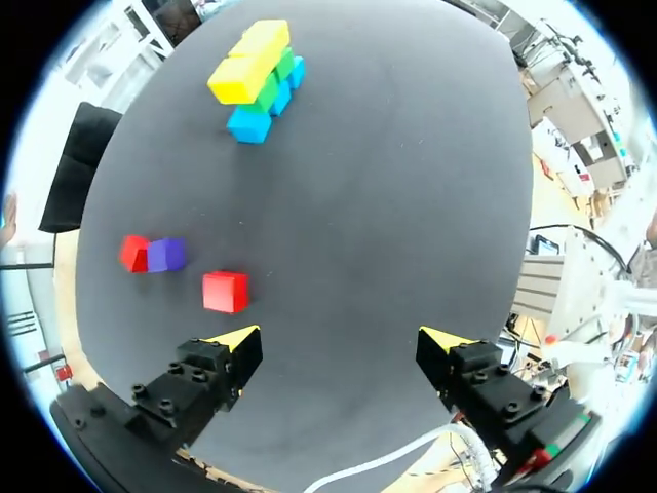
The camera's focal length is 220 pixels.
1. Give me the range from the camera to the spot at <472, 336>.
19.6 centimeters.
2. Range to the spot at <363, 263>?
19.1 centimeters.
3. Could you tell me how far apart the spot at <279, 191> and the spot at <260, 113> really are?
7.8 centimeters.
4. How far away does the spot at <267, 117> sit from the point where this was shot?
17.4 centimeters.
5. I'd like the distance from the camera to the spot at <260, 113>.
15.7 centimeters.
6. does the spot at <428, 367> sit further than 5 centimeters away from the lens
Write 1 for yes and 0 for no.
1
